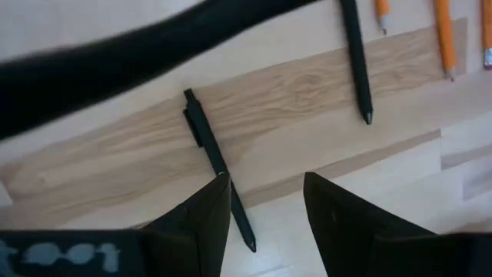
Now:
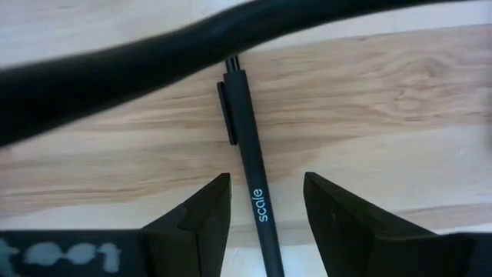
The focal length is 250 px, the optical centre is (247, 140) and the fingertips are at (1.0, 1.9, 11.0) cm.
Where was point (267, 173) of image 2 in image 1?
[225, 162]
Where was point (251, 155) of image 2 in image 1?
[213, 152]
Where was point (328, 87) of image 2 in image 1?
[252, 100]
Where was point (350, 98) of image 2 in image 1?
[267, 105]
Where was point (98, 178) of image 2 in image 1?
[109, 188]
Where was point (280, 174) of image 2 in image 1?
[234, 160]
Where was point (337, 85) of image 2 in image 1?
[257, 98]
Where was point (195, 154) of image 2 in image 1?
[175, 158]
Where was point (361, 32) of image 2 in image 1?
[263, 65]
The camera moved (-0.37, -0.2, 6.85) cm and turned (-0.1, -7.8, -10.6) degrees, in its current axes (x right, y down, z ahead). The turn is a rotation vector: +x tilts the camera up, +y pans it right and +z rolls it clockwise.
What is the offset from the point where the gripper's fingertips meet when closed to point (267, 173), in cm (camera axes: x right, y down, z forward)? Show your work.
Match in image 1: (225, 162)
Lens distortion: small, but the shift is too small to rely on once the turn is undone
Depth by eye: about 12.8 cm
Right of the camera = (x - centre x) * depth / focal length = (267 - 247) * 12.8 / 250 = 1.0 cm
Down from the camera = (y - centre y) * depth / focal length = (173 - 140) * 12.8 / 250 = 1.7 cm
From the fingertips = (right, down, depth) - fingertips = (1.0, 1.7, 12.8) - (1.0, 1.9, 11.0) = (0.0, -0.2, 1.8) cm
Would closing now pinch that exact spot? no
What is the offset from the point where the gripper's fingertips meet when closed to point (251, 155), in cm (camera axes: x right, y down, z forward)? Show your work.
Match in image 1: (213, 152)
Lens distortion: small
Corrected for the turn = (213, 152) rotated by (0.1, 7.8, 10.6) degrees = (245, 148)
Parallax in y = 148 - 155 = -7 px, too small to triangulate
Depth by eye: about 11.9 cm
Right of the camera = (x - centre x) * depth / focal length = (251 - 247) * 11.9 / 250 = 0.2 cm
Down from the camera = (y - centre y) * depth / focal length = (155 - 140) * 11.9 / 250 = 0.7 cm
From the fingertips = (right, down, depth) - fingertips = (0.2, 0.7, 11.9) - (1.0, 1.9, 11.0) = (-0.8, -1.2, 0.9) cm
Would closing now pinch that exact spot? maybe
